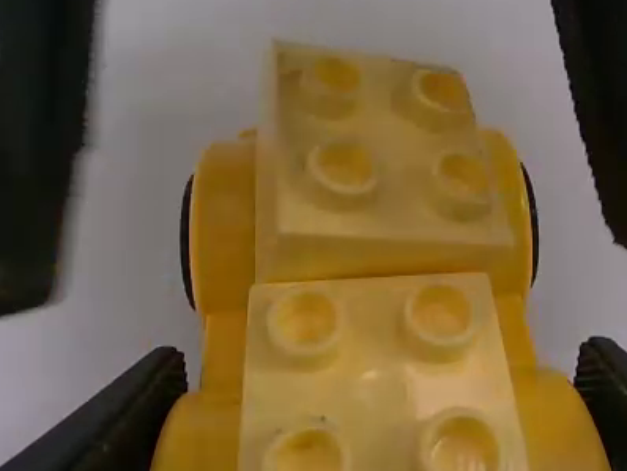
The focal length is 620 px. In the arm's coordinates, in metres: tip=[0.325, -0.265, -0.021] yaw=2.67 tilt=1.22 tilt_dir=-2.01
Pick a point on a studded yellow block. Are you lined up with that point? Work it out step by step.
Studded yellow block: pixel (377, 185)
Where the gripper would land if it went straight down: (382, 378)
Offset right in the picture ≈ 0.001 m
Offset up in the picture ≈ 0.016 m
Picture right, in the arm's axes = (cos(yaw), sin(yaw)) = (cos(2.67), sin(2.67)) = (-0.891, 0.454)
Picture up, in the arm's axes = (-sin(yaw), cos(yaw)) = (-0.454, -0.891)
Move = offset right × picture right + offset up × picture up = 0.001 × (-0.891, 0.454) + 0.016 × (-0.454, -0.891) = (-0.008, -0.014) m
Target = tip + move = (0.325, -0.265) + (-0.008, -0.014) = (0.317, -0.279) m
Length of the move = √((-0.008)² + (-0.014)²) = 0.016 m
Lined up (within 0.02 m)? 0.016 < 0.02, so yes
